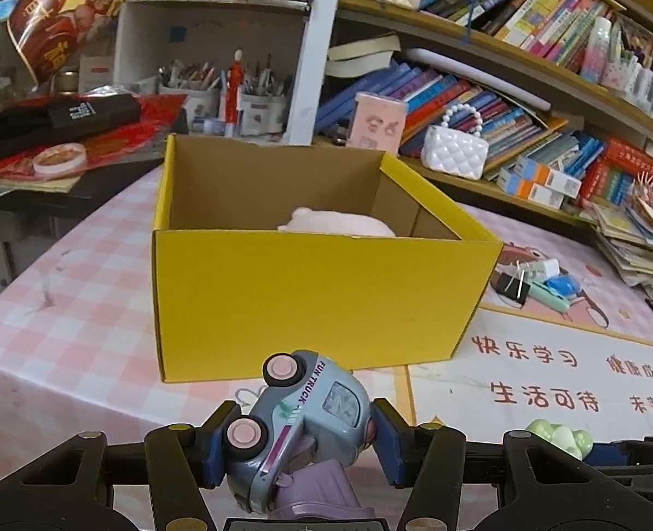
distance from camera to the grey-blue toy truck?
11.7 cm
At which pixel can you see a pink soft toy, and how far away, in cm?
(339, 223), 33.9 cm
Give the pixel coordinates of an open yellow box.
(317, 305)
